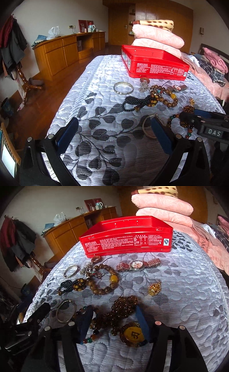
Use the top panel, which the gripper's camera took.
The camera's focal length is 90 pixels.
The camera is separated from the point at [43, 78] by 1.30 meters.
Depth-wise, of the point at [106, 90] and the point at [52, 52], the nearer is the point at [106, 90].
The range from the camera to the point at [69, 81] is 1.21 meters.
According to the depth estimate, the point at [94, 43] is 2.09 meters from the camera.
